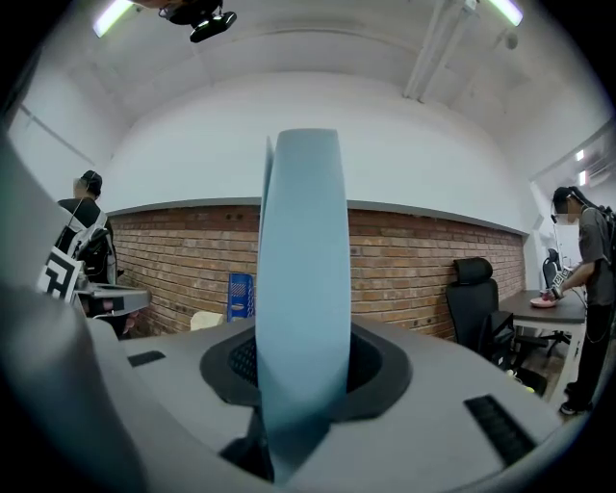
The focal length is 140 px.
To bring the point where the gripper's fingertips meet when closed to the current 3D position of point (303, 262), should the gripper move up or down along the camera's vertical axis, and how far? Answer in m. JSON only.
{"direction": "up", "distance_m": 0.043}

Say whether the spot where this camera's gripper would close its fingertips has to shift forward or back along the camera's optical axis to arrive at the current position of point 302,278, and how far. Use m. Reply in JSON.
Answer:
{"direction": "back", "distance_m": 0.029}

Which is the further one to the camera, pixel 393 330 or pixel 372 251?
pixel 372 251

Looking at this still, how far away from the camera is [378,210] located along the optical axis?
2.445 ft

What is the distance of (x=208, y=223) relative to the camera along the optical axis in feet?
2.57

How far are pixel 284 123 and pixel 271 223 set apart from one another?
1.01m

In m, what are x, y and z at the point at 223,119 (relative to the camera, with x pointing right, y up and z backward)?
(-0.620, 0.908, -0.786)

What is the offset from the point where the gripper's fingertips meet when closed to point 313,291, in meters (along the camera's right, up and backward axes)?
(0.010, 0.027, 0.030)

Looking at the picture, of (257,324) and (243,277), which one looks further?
(243,277)

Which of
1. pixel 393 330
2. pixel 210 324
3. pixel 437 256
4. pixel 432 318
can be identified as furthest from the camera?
pixel 437 256

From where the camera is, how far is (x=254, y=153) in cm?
70.7

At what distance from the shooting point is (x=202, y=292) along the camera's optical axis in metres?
0.70

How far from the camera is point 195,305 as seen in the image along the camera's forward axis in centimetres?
68.0

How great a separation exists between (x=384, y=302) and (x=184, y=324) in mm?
1167

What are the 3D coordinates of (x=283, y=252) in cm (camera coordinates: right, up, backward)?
(-1.4, -0.5, -8.2)

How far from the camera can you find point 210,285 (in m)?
0.71

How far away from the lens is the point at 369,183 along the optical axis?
26.57 inches

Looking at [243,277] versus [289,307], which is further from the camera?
[243,277]

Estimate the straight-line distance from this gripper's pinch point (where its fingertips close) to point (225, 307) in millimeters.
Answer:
780

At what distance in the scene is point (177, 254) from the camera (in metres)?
0.74

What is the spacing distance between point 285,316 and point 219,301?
82.2 centimetres

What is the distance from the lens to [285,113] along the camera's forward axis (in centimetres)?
78.4

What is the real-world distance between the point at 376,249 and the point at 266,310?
0.78 meters

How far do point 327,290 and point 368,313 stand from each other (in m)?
0.76

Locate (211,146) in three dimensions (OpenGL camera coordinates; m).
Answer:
(-0.622, 0.620, -0.729)

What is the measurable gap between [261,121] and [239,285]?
3.251ft

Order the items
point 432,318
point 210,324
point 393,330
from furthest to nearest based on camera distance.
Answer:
1. point 432,318
2. point 210,324
3. point 393,330
